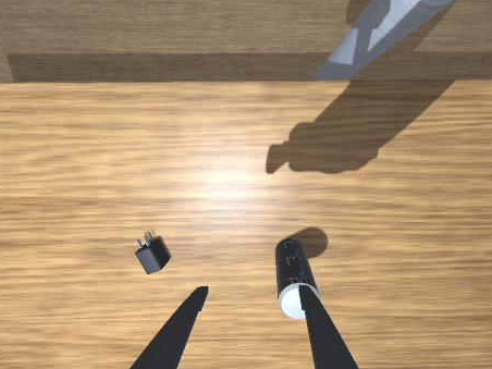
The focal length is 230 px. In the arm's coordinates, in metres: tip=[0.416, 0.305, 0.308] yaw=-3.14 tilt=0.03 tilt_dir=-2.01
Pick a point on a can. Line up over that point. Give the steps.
Can: at (292, 277)
Where the gripper would land: (261, 203)
Gap right in the image ~ 0.041 m
Gap up in the image ~ -0.064 m
Image right, in the arm's axes = (cos(yaw), sin(yaw)) = (cos(-3.14), sin(-3.14)) = (-1.000, -0.002)
Image up, in the arm's axes = (-sin(yaw), cos(yaw)) = (0.002, -1.000)
Move = gap right * image right + gap up * image up = 0.041 * (-1.000, -0.002) + (-0.064) * (0.002, -1.000) = (-0.041, 0.064) m
Target = tip + move = (0.416, 0.305) + (-0.041, 0.064) = (0.375, 0.369) m
Length of the move = sqrt((-0.041)**2 + 0.064**2) = 0.076 m
Already lined up (within 0.02 m)? 0.076 >= 0.02, so no
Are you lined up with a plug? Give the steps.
Plug: at (151, 255)
Where the gripper would land: (261, 203)
Gap right in the image ~ -0.178 m
Gap up in the image ~ -0.075 m
Image right, in the arm's axes = (cos(yaw), sin(yaw)) = (cos(-3.14), sin(-3.14)) = (-1.000, -0.002)
Image up, in the arm's axes = (-sin(yaw), cos(yaw)) = (0.002, -1.000)
Move = gap right * image right + gap up * image up = -0.178 * (-1.000, -0.002) + (-0.075) * (0.002, -1.000) = (0.178, 0.075) m
Target = tip + move = (0.416, 0.305) + (0.178, 0.075) = (0.594, 0.380) m
Length of the move = sqrt(0.178**2 + 0.075**2) = 0.193 m
Lined up (within 0.02 m)? 0.193 >= 0.02, so no
